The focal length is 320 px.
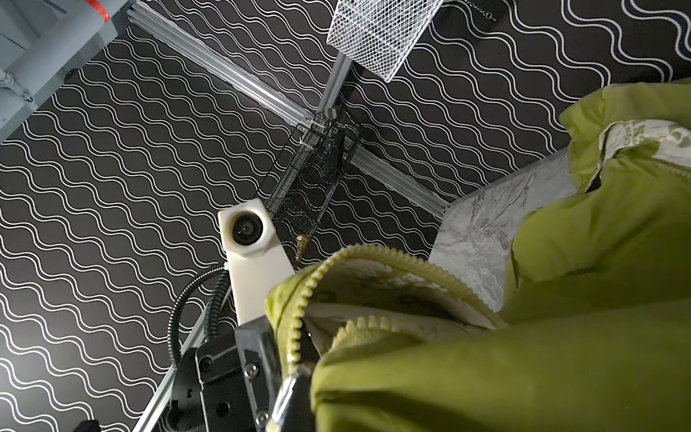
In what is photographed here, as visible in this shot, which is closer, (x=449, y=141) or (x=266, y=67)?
(x=449, y=141)

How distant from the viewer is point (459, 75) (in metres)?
0.57

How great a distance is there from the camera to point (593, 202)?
0.36m

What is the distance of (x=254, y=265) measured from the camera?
19.6 centimetres

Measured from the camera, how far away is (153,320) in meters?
0.63

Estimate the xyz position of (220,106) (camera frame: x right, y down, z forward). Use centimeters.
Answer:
(-32.5, -26.3, 79.0)

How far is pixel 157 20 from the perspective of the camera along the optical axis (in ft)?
2.52

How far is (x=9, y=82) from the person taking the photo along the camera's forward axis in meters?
1.66

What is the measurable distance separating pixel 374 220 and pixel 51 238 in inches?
28.40

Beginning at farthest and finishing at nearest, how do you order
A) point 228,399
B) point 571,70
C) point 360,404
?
point 571,70
point 228,399
point 360,404

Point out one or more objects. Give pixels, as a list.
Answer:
- fabric (566, 402)

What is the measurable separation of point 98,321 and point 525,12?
87.7 centimetres

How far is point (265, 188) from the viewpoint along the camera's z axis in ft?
2.52

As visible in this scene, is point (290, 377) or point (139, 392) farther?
point (139, 392)

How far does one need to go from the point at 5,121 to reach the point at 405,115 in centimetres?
240.6

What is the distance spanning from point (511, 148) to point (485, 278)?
25.2 cm

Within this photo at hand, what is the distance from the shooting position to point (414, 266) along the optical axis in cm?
11.9

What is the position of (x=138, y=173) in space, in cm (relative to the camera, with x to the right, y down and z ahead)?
(-47.4, -9.0, 68.3)
